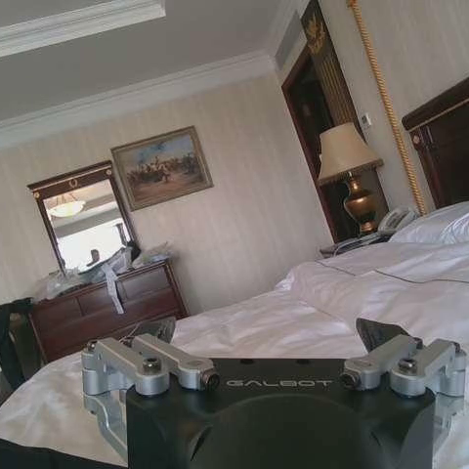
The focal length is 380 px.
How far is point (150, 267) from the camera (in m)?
3.077
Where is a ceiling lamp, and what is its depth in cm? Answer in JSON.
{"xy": [66, 207], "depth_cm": 341.7}
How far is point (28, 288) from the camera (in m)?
3.383
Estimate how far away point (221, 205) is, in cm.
368.9
